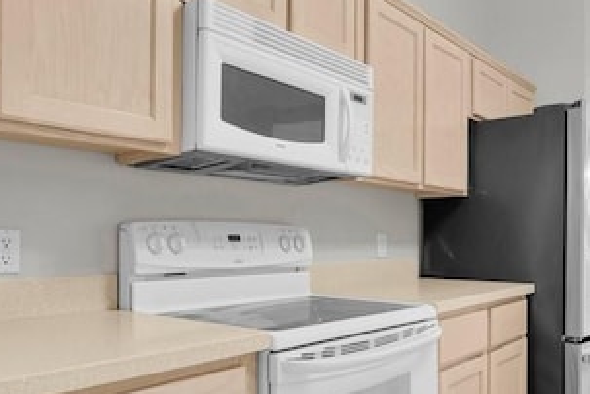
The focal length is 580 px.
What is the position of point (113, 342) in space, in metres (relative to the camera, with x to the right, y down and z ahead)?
(-0.37, 0.31, 1.24)

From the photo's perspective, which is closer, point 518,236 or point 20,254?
point 20,254

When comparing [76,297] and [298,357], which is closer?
[298,357]

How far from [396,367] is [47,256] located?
1.03 meters

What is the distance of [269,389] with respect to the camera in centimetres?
135

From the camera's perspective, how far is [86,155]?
5.81 feet

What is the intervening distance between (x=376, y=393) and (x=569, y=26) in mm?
3014

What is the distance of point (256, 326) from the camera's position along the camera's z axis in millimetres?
1506

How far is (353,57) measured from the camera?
227 cm

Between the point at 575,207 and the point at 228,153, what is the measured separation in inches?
68.0

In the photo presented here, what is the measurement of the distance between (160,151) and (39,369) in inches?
30.7

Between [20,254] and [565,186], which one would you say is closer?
[20,254]

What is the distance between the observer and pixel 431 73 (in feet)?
8.83

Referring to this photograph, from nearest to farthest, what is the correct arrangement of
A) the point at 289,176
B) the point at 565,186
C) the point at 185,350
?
the point at 185,350, the point at 289,176, the point at 565,186

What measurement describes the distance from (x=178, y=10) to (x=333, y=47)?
2.25ft

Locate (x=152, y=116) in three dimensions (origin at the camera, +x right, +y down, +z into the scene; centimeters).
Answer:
(-37, -21, 160)

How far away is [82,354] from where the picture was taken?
1.12 metres

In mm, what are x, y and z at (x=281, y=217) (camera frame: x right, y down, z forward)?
(-46, 87, 2348)

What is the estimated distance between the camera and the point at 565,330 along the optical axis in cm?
256

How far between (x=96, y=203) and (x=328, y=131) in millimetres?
770

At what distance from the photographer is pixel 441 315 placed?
2.00 m

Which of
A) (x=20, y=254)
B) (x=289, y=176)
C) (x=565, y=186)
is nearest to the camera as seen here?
(x=20, y=254)

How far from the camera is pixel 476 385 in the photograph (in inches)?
87.2
